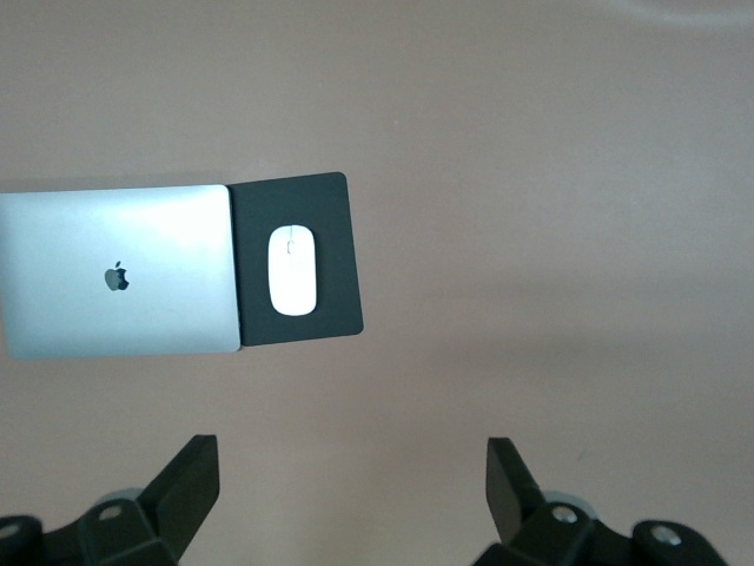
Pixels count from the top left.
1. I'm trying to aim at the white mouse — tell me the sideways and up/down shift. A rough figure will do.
Before approaching the white mouse, the arm must first move 102 mm to the left and 54 mm up.
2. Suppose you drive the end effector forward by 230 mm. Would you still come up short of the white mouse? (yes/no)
Yes.
